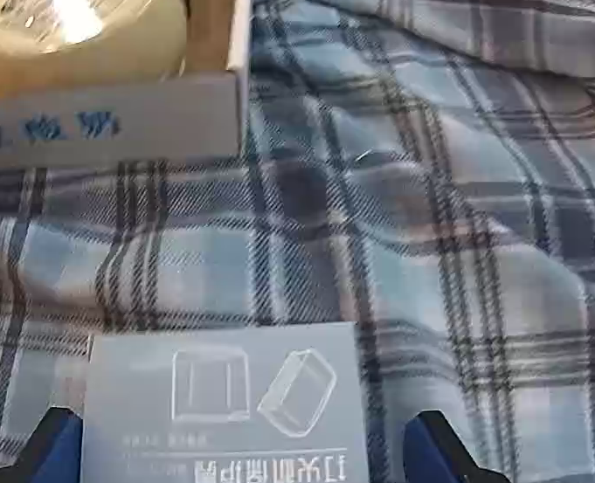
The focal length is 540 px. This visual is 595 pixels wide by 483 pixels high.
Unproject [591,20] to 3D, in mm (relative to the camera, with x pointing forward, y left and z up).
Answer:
(176, -117, 88)

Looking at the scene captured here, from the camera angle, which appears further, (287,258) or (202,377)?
(287,258)

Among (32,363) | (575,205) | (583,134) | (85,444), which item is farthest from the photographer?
(583,134)

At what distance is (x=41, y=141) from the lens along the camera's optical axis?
15.6cm

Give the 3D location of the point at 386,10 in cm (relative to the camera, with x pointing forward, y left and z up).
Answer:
(21.9, -4.1, 10.1)

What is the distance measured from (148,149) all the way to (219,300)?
0.059 m

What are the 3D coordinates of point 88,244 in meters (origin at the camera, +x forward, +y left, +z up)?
(0.147, 0.060, -0.001)

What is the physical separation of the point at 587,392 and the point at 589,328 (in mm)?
18

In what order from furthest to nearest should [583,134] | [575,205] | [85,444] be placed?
[583,134] > [575,205] > [85,444]

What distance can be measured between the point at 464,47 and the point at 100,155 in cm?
15.5

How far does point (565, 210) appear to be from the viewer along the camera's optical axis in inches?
6.60

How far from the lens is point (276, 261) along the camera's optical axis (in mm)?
150

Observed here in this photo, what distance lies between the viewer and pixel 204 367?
0.107m

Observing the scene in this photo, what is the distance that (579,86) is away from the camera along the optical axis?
0.659 feet

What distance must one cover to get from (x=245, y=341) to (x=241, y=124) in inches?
2.99

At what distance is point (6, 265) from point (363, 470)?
0.112 metres

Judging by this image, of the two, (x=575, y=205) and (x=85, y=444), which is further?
(x=575, y=205)

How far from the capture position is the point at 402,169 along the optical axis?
168 millimetres

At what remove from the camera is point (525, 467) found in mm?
124

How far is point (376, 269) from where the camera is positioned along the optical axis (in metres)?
0.150

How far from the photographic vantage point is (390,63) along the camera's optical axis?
0.208m

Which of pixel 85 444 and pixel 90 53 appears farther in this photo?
pixel 90 53

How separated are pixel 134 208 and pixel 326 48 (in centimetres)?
9.7
